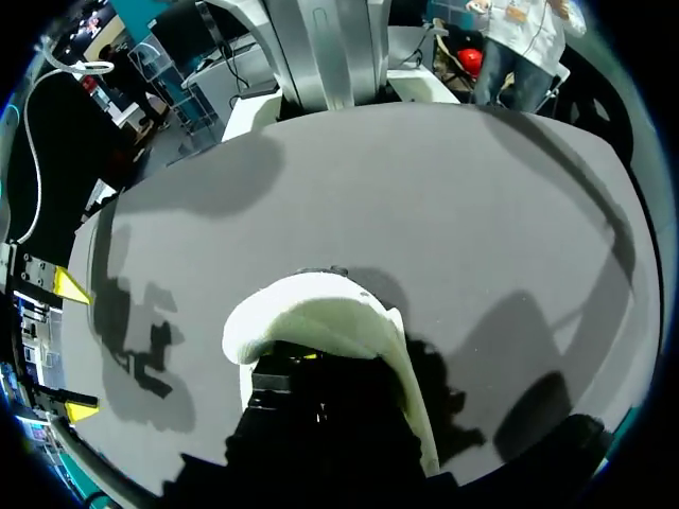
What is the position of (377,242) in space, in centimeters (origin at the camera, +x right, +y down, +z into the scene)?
(3.9, -0.8, 18.5)

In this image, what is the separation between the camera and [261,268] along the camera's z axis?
0.641ft

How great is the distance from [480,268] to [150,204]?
0.445 meters

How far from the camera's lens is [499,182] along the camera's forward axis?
18.4 centimetres

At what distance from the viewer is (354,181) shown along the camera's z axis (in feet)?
0.694

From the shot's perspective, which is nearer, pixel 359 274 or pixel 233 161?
pixel 359 274

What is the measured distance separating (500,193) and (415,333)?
169 millimetres

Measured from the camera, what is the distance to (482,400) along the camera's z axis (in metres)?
0.120

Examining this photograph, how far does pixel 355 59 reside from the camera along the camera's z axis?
0.405 metres

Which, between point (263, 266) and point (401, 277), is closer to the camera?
point (401, 277)

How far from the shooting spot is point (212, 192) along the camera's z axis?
0.245 meters

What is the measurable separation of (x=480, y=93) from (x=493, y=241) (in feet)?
3.512

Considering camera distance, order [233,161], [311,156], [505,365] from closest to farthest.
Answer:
[505,365]
[311,156]
[233,161]

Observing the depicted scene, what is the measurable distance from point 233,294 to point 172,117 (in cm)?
337.6

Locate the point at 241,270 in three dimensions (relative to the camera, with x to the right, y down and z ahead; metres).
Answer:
(-0.083, 0.017, 0.198)

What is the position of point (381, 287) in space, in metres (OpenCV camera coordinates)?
(0.040, 0.028, 0.171)

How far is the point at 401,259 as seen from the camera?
0.578 ft

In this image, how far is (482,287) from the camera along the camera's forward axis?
154mm

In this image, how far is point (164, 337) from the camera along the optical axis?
186mm

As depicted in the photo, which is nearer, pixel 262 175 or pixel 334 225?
pixel 334 225

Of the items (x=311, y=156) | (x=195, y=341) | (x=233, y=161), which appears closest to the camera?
(x=195, y=341)

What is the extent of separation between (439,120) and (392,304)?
0.784ft

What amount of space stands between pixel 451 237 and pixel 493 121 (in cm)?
22.2
